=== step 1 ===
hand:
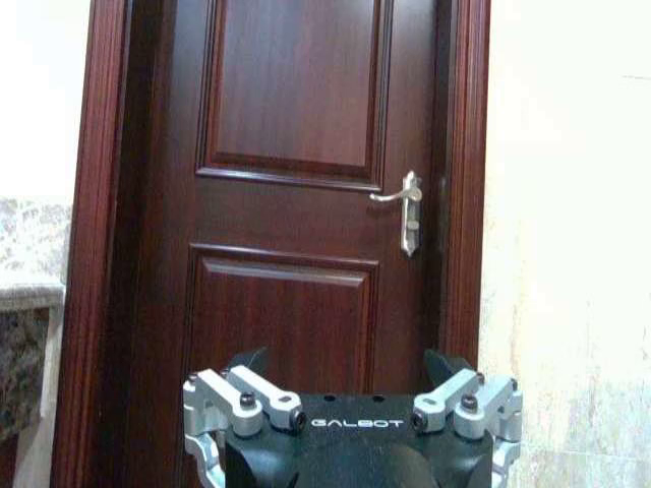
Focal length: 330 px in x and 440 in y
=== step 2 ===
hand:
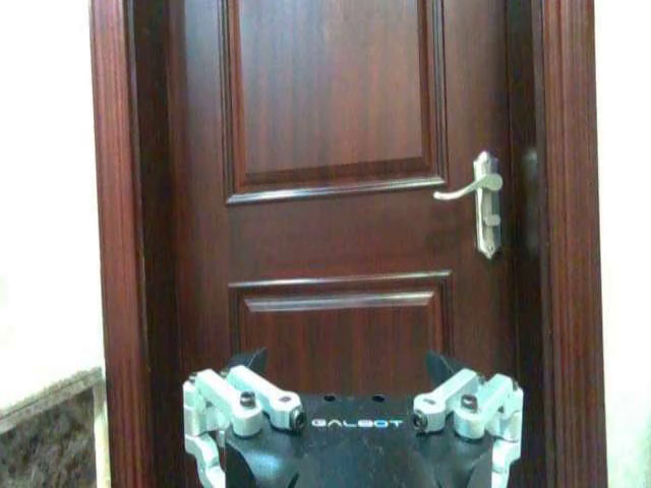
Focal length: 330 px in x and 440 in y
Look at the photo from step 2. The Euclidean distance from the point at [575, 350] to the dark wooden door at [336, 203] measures 43.4 cm.
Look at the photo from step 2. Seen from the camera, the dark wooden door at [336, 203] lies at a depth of 65.7 cm.
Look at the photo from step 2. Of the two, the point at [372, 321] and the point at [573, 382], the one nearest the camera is the point at [573, 382].
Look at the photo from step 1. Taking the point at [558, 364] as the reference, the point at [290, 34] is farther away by 12.9 cm.
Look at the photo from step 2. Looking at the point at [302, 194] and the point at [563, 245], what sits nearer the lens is the point at [563, 245].
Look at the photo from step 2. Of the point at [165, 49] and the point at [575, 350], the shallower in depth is the point at [575, 350].
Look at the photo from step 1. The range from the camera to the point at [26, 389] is 60.6 cm.
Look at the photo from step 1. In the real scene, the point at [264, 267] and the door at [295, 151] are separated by 21.9 cm, point to point.
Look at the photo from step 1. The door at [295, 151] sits 78.9 cm from the camera.
